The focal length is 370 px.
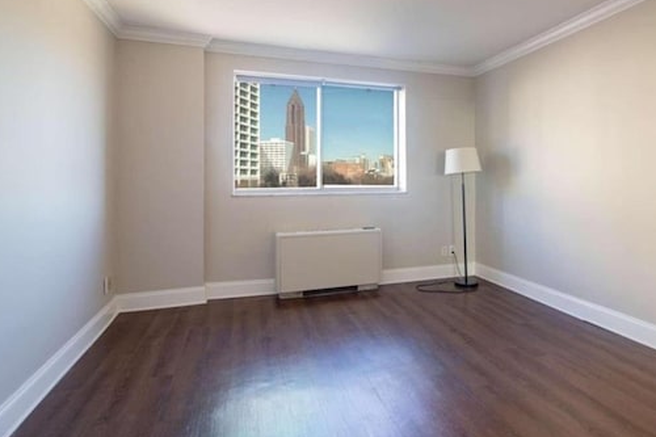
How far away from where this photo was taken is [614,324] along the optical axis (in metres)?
2.70

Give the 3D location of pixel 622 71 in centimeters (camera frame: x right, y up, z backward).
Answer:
(216, 108, -251)

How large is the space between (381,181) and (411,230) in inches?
25.9

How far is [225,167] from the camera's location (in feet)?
12.1

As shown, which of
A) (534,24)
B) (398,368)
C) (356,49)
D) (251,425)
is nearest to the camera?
(251,425)

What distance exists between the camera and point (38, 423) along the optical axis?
1.94 m

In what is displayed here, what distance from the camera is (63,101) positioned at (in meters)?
2.34

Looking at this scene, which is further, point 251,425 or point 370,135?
point 370,135

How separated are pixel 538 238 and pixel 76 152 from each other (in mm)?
3779

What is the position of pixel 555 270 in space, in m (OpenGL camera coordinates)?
(2.06, -0.47, -3.23)

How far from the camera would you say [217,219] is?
3729mm

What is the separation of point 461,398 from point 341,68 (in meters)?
3.22

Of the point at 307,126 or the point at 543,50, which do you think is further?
the point at 307,126

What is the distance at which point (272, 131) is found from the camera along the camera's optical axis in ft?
12.8

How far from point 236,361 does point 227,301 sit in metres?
1.26

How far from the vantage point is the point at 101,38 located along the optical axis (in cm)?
293

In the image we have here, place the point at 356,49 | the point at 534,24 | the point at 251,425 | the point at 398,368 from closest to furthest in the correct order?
1. the point at 251,425
2. the point at 398,368
3. the point at 534,24
4. the point at 356,49

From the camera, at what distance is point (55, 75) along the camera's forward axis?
223 cm

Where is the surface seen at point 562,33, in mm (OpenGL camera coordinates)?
(2011, 1589, -2954)

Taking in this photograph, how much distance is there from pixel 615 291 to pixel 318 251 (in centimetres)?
253

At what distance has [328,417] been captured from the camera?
187 centimetres

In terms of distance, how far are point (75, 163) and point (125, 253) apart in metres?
1.12

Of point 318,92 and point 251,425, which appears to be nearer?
point 251,425
